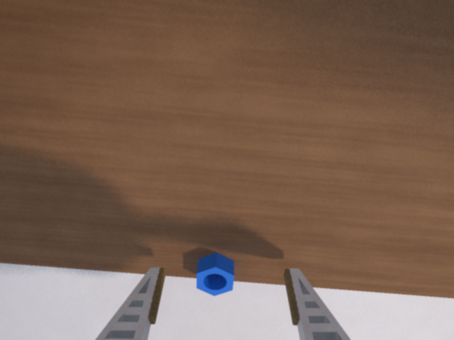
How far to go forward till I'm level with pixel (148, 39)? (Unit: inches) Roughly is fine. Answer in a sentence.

That'd be 1 inch.

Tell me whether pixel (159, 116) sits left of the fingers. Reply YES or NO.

YES

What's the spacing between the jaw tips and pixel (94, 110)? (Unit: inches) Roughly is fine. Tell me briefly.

4 inches.

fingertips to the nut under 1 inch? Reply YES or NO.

YES

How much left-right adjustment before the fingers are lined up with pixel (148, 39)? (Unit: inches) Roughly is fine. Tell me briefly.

About 1 inch left.

